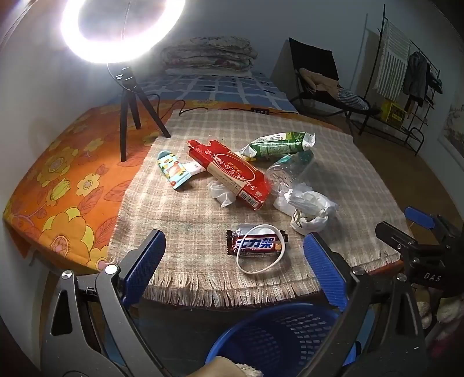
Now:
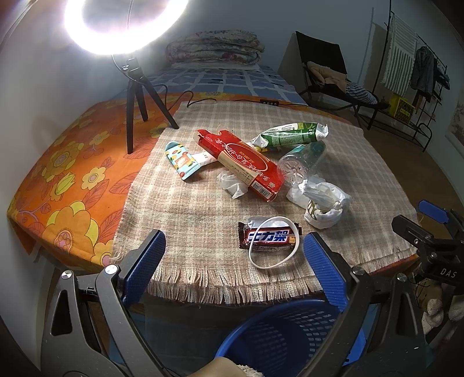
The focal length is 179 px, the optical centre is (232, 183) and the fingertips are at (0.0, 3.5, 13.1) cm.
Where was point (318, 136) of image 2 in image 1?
[305, 146]
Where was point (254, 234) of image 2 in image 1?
[241, 241]
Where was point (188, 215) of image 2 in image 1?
[179, 223]
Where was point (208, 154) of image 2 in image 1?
[197, 164]
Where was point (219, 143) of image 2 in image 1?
[209, 154]
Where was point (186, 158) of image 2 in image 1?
[177, 167]
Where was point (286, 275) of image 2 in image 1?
[272, 280]
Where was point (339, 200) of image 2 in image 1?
[324, 208]
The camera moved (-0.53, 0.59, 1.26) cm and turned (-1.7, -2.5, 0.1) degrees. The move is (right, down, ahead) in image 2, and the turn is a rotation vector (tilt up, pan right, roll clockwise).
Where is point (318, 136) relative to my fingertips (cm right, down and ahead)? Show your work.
Same point in image 1: (305, 146)
Lens distortion: too large to triangulate
Depth ≈ 26.7 cm
Right of the camera ≈ 14.4 cm
Down from the camera ≈ -7.9 cm
From the fingertips = (right, down, depth) − fingertips = (14.4, -7.9, 26.7) − (0.0, 3.5, 13.1) = (14.4, -11.4, 13.6) cm
Between the fingers? no
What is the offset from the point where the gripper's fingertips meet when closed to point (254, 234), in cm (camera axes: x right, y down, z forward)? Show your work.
Same point in image 1: (241, 241)
Lens distortion: small
Corrected for the turn = (241, 241) rotated by (1.7, 2.5, -0.1) degrees = (249, 235)
Shift in x = 249 − 254 = -5 px, too small to triangulate
Depth ≈ 22.5 cm
Right of the camera ≈ 2.9 cm
Down from the camera ≈ 6.6 cm
From the fingertips = (right, down, depth) − fingertips = (2.9, 6.6, 22.5) − (0.0, 3.5, 13.1) = (2.9, 3.1, 9.4) cm
Between the fingers? no
